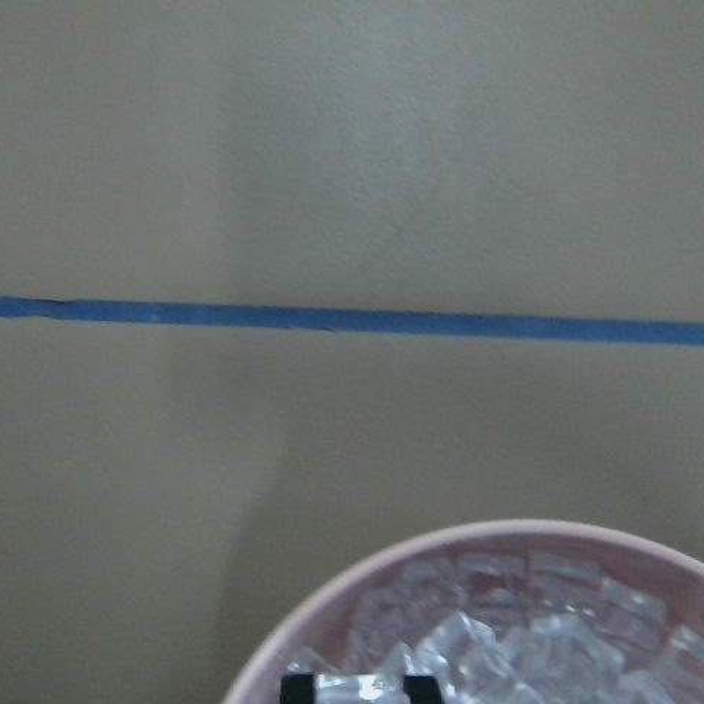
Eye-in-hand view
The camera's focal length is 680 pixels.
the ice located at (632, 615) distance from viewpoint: 22.5 centimeters
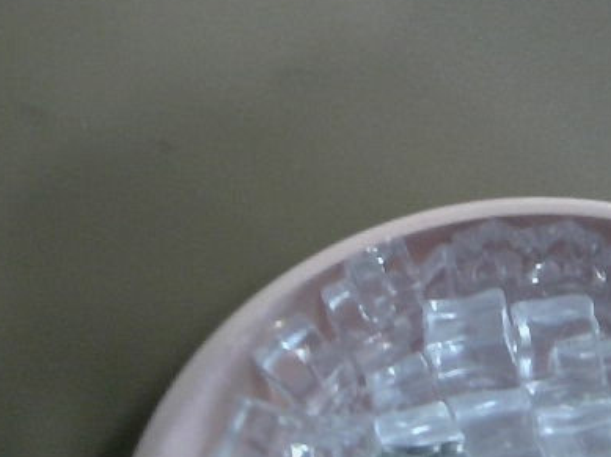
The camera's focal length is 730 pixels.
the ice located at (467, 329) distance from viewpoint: 20.6 centimeters
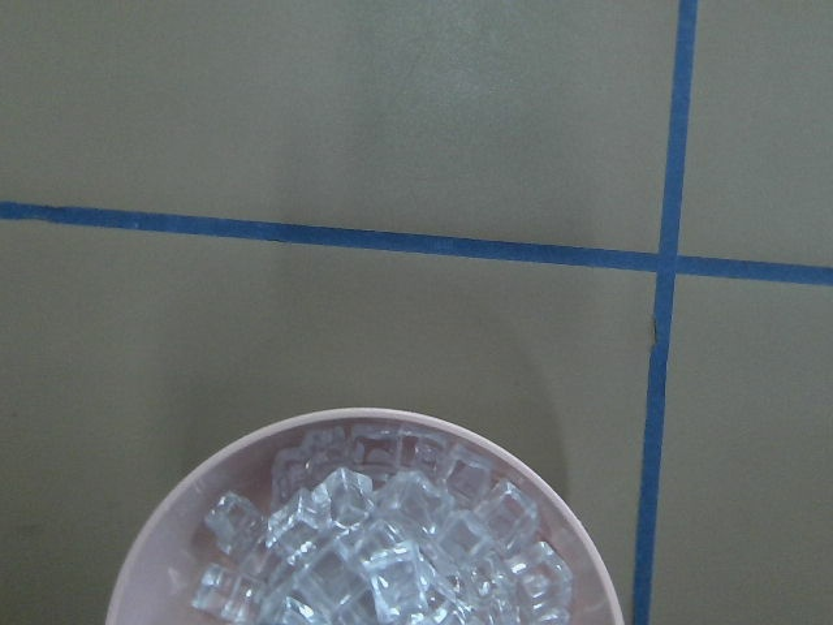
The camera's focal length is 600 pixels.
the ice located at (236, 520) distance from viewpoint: 28.1 centimeters
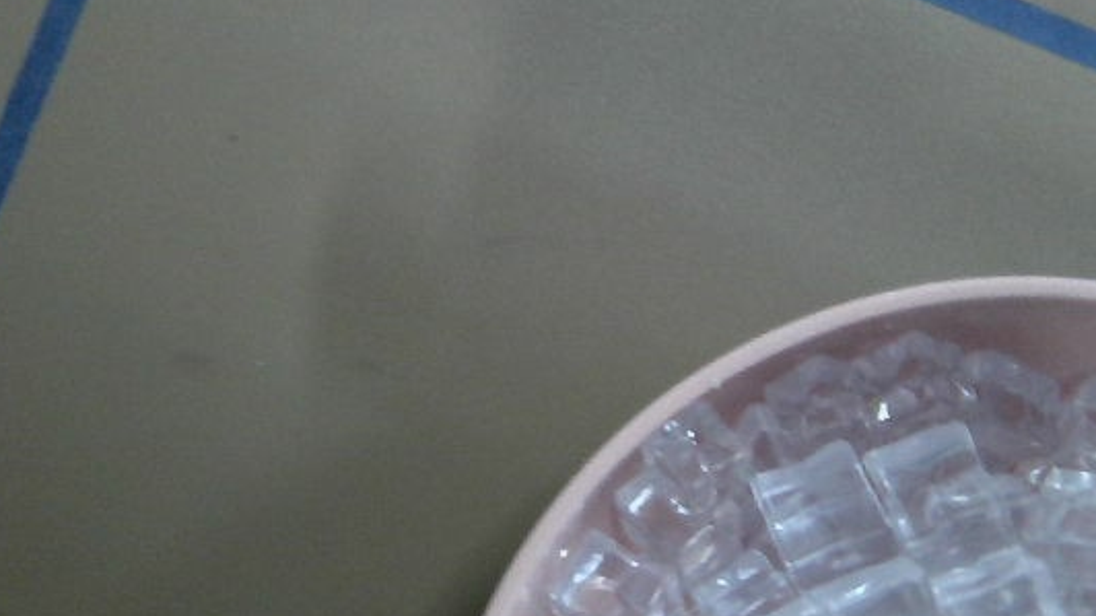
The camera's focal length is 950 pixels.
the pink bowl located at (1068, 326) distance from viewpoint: 18.4 centimeters
